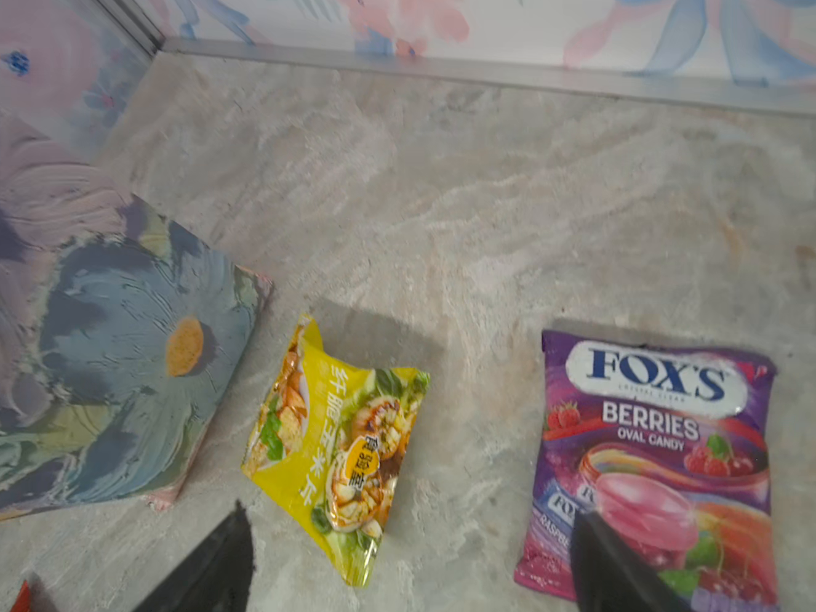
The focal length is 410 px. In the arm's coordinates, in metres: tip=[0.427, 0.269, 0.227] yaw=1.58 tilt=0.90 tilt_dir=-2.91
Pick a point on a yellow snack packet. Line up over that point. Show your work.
Yellow snack packet: pixel (331, 433)
Going straight down, the gripper lands at: (493, 503)
Offset right in the picture ≈ -0.102 m
Offset up in the picture ≈ 0.042 m
Picture right, in the arm's axes = (cos(yaw), sin(yaw)) = (cos(1.58), sin(1.58)) = (-0.009, 1.000)
Picture up, in the arm's axes = (-sin(yaw), cos(yaw)) = (-1.000, -0.009)
Move = offset right · picture right + offset up · picture up = -0.102 · (-0.009, 1.000) + 0.042 · (-1.000, -0.009) = (-0.041, -0.102) m
Goal = tip + move = (0.427, 0.269) + (-0.041, -0.102) = (0.386, 0.167) m
Length of the move = √((-0.041)² + (-0.102)²) = 0.110 m
Already lined up (within 0.02 m)? 0.110 ≥ 0.02, so no
